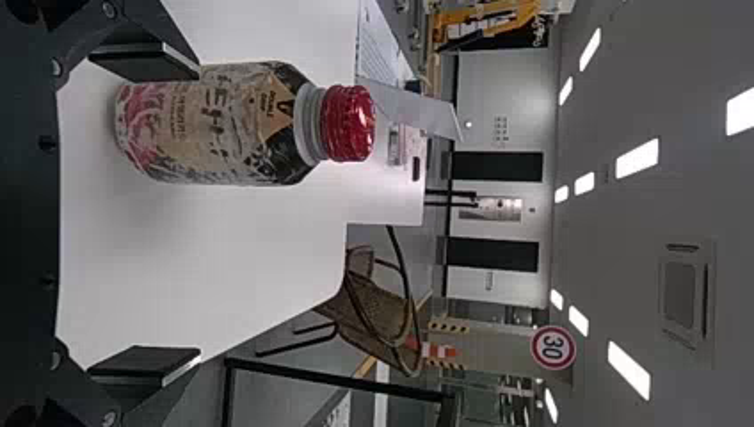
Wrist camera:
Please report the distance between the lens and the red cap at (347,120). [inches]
7.1 inches or so.
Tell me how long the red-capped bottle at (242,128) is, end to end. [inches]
around 5.2 inches
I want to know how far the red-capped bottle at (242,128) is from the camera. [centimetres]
17.9 centimetres or so.
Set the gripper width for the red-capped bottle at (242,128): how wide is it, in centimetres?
Probably around 5.9 centimetres.
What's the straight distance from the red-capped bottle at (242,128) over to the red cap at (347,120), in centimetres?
It comes to 4.9 centimetres.
